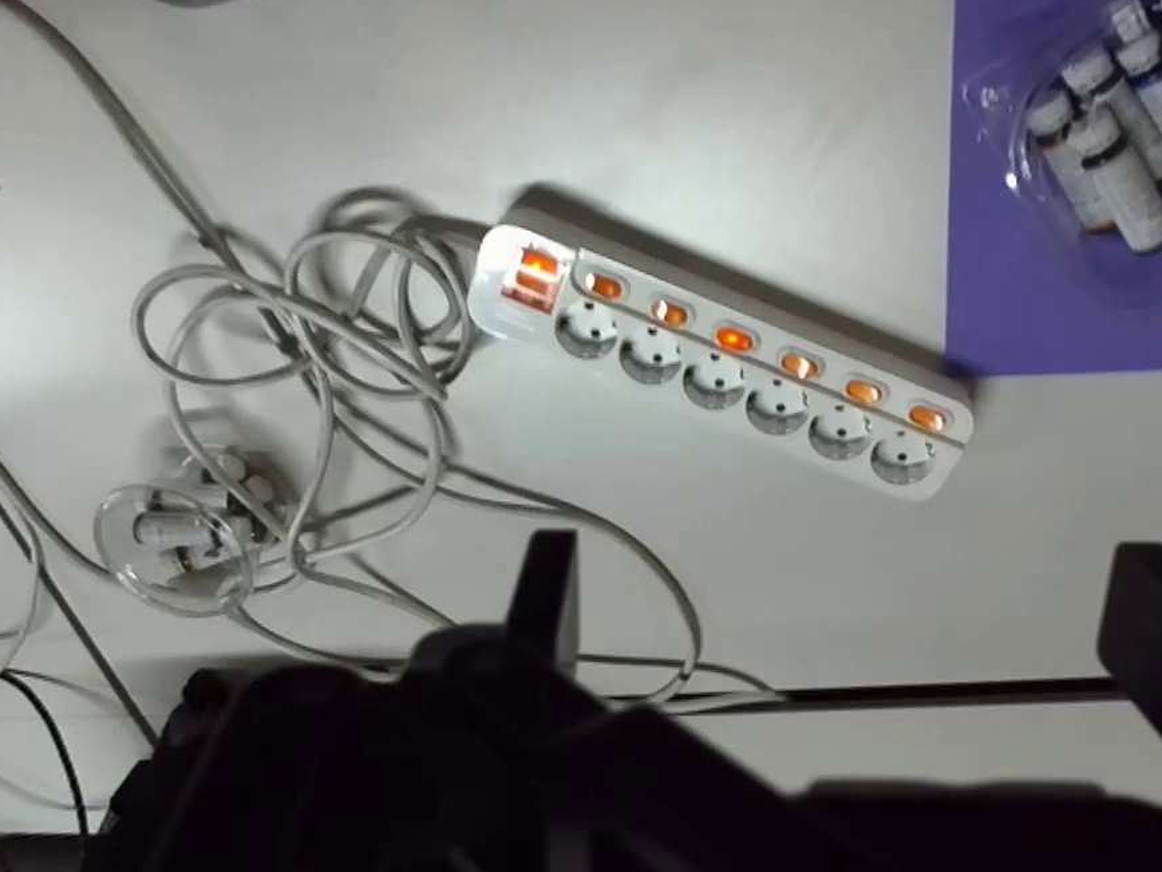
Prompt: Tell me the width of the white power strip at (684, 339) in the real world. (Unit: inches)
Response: My estimate is 3.3 in.

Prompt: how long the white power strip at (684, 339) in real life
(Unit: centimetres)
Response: It comes to about 31.3 cm.

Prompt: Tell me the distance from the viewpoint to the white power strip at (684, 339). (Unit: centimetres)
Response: I'd say 59.0 cm.

